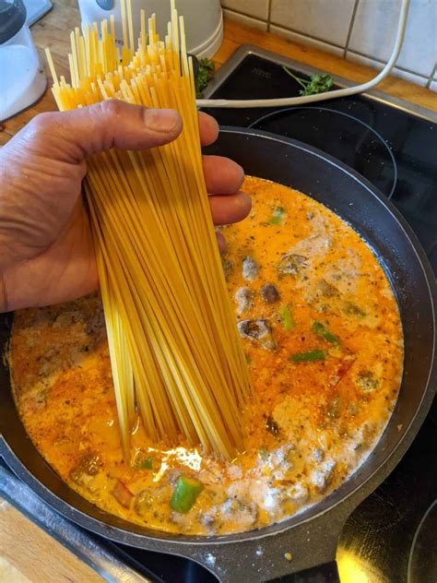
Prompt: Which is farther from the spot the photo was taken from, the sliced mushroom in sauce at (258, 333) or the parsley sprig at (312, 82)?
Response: The parsley sprig

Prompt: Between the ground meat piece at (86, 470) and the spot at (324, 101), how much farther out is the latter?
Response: 16 cm

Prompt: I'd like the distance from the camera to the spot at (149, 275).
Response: 53 cm

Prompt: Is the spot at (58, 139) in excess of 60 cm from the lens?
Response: No

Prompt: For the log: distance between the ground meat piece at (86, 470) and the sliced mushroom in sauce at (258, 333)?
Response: 15 cm

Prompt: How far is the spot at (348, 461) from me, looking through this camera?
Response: 55 cm

